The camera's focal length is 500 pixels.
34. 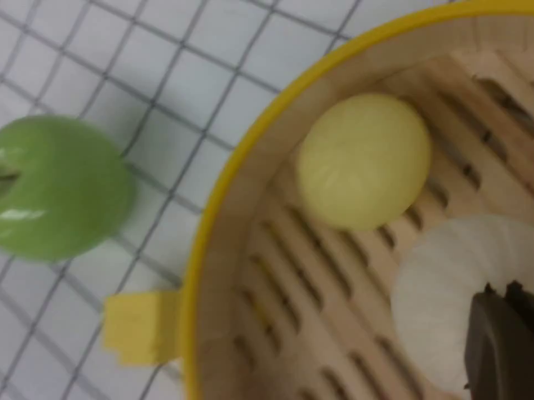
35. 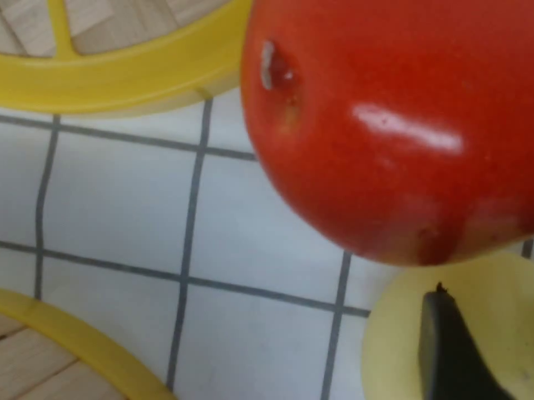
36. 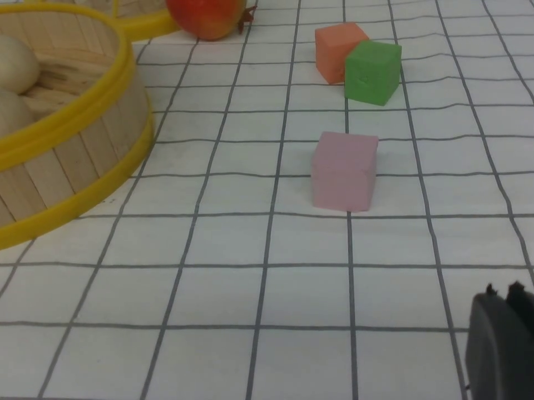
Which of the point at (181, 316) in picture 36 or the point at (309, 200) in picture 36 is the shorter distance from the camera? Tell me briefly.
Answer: The closer one is the point at (181, 316) in picture 36.
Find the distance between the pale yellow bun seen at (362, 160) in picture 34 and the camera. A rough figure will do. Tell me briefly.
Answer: The pale yellow bun seen at (362, 160) in picture 34 sits about 205mm away.
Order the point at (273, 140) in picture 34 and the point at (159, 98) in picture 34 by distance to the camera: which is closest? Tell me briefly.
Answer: The nearer one is the point at (273, 140) in picture 34.
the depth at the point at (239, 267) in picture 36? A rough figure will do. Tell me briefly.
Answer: Around 306mm.
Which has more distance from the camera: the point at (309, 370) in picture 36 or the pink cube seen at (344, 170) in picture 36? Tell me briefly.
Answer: the pink cube seen at (344, 170) in picture 36
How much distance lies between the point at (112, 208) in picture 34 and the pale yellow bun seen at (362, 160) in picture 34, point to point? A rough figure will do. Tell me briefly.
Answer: roughly 170mm
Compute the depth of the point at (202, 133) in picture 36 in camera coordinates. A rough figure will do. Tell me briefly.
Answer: About 411mm.
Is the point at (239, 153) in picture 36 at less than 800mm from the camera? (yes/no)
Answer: Yes
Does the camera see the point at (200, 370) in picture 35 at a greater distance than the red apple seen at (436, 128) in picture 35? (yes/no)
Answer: Yes
